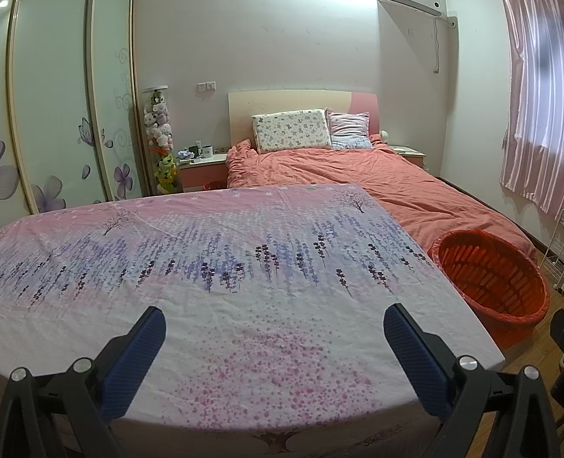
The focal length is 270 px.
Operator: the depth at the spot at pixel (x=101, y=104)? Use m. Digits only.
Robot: 1.36
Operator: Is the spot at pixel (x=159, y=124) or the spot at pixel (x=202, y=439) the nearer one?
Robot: spot at pixel (x=202, y=439)
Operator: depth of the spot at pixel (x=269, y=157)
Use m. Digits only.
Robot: 2.00
